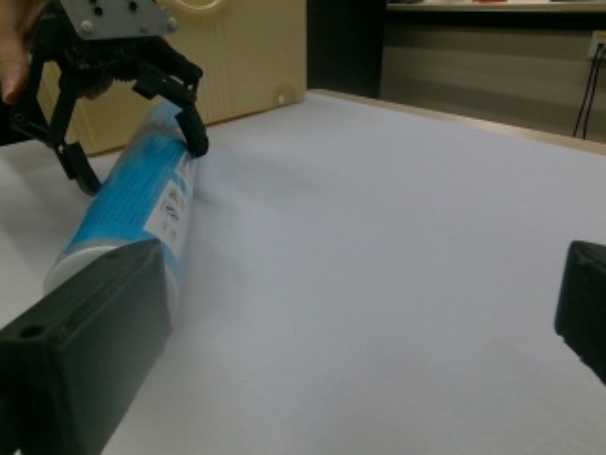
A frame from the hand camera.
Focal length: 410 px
Estimate the extra distance from the camera to pixel <285, 19> compared with pixel <516, 325>.
Answer:
About 34 centimeters.
Between pixel <108, 279> and pixel <392, 317>, which is nearer the lens?
Answer:
Pixel <108, 279>.
what is distance of pixel <533, 110> to the camera
Answer:
About 167 centimeters.
Estimate the real-world distance between pixel <392, 317> and pixel <516, 325>.
Answer:
About 6 centimeters.
Pixel <271, 169>: more than 20 centimeters from the lens or not? True or false?
Answer:
True.
What's the depth to pixel <531, 122>?
Answer:
About 169 centimeters.
Could you tell me how far apart pixel <271, 169> and pixel <108, 279> really are?
Answer:
About 34 centimeters.
